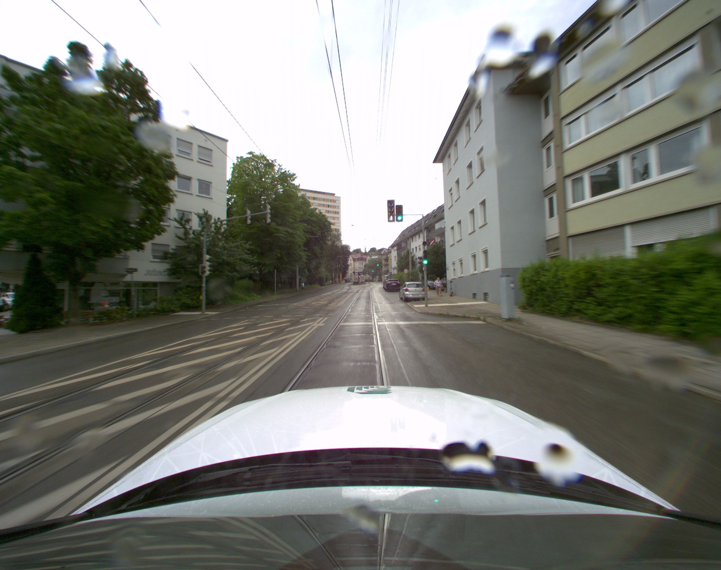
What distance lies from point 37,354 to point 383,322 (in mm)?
10325

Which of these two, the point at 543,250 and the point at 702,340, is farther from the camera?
the point at 543,250

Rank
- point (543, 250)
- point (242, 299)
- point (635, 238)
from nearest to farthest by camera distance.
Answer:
point (635, 238) → point (543, 250) → point (242, 299)

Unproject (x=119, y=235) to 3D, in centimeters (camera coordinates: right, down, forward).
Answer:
(-1135, -216, 1243)

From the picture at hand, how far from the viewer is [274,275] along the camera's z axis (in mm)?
34896

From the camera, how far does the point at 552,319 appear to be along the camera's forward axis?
9666 mm

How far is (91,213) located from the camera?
1387cm

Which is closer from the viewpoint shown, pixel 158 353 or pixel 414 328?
pixel 158 353

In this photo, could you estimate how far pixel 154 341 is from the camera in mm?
8966

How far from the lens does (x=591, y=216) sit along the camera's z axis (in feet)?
37.4

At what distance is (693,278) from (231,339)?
11.9 m

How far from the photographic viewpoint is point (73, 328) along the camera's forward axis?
13.7 meters

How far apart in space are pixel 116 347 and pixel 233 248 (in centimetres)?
1346

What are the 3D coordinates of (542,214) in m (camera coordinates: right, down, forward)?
(9.75, -3.76, 14.87)

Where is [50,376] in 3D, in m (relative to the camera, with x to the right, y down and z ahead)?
(-6.29, 1.84, 5.38)

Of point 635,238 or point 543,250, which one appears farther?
point 543,250

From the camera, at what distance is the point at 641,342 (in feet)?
20.1

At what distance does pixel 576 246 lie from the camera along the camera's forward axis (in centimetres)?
1208

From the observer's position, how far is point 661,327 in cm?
640

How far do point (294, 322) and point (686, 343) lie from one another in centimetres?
1184

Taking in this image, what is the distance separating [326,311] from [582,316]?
11.8 metres

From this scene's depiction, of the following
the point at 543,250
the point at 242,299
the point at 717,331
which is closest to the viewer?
the point at 717,331

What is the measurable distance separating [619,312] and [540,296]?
3429mm
